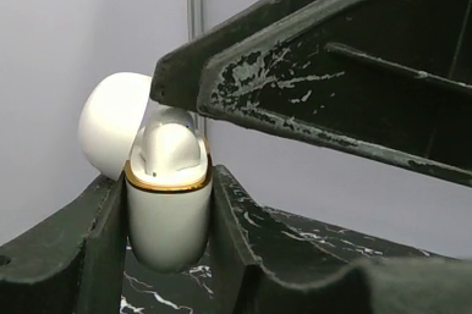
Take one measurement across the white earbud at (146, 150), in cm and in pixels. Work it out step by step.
Real size: about 5.1 cm
Endpoints: (110, 77), (200, 257)
Apparent size = sqrt((200 - 110)^2 + (257 - 77)^2) = 201 px
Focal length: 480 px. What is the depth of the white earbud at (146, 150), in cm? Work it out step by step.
Distance from the camera = focal length * real size / apparent size = 480 * 5.1 / 201 = 12.2 cm
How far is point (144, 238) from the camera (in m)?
0.118
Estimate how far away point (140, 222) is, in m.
0.117
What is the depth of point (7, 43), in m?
0.736
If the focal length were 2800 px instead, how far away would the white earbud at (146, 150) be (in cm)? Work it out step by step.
Distance from the camera = focal length * real size / apparent size = 2800 * 5.1 / 201 = 71.0 cm
